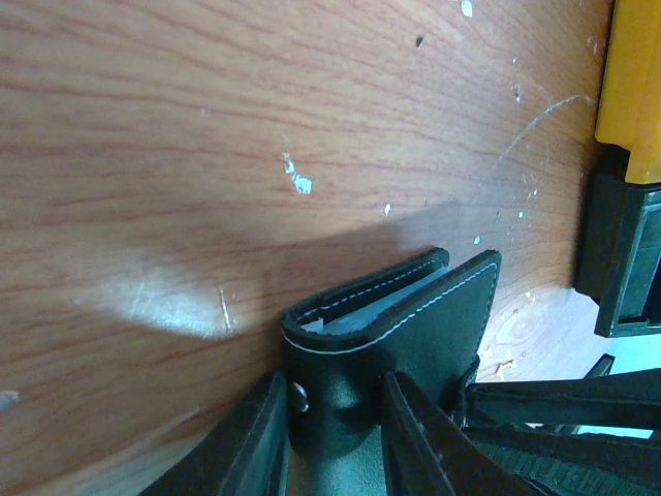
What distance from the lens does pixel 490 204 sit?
0.509 feet

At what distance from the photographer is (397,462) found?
0.263 ft

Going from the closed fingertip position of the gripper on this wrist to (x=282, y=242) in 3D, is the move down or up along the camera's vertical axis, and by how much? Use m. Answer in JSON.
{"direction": "up", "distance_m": 0.036}

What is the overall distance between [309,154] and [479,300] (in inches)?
2.73

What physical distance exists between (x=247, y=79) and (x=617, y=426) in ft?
0.428

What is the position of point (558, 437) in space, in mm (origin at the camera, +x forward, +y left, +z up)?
(104, -60, -49)

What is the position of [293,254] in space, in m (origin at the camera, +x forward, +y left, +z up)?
(0.089, 0.007, -0.001)

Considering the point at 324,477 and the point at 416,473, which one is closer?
the point at 416,473

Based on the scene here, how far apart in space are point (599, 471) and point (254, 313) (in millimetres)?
90

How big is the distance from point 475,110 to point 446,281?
60 millimetres

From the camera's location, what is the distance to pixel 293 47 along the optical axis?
75 millimetres

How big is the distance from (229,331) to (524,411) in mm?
94

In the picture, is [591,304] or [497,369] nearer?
[497,369]

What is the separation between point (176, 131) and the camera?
0.064 m

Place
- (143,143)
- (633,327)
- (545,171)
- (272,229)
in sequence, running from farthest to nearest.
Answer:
(633,327) > (545,171) > (272,229) > (143,143)

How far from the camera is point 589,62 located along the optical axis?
0.631 feet

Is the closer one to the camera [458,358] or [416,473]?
[416,473]

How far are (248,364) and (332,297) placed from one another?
0.024 metres

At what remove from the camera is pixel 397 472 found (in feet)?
0.267

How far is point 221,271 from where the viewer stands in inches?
3.04

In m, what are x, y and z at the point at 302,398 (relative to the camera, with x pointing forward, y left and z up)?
(0.084, 0.005, -0.031)

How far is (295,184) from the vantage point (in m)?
0.085

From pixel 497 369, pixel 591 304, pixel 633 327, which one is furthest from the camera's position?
pixel 591 304

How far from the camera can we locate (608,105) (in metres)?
0.208

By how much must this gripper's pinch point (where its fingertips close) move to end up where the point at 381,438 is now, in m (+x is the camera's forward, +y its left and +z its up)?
(0.004, -0.012, -0.012)

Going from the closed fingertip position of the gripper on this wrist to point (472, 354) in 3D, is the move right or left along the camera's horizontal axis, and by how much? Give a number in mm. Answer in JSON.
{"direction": "right", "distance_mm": 46}

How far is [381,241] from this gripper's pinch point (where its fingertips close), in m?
0.043
